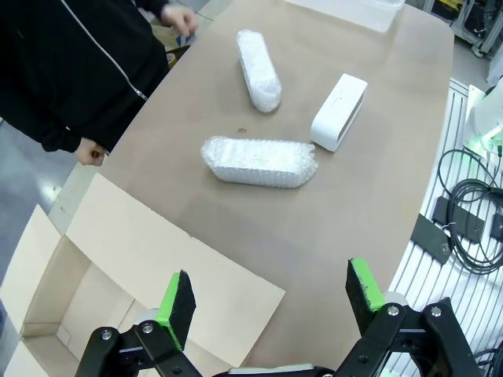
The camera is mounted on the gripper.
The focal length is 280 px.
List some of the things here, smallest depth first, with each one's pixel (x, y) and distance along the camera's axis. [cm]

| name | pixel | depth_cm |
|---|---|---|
| open cardboard box | [116, 260] | 37.3 |
| bubble wrapped package | [267, 162] | 42.0 |
| white plastic box | [334, 118] | 43.3 |
| bubble wrapped package | [262, 82] | 46.8 |
| coiled black cable | [468, 190] | 55.6 |

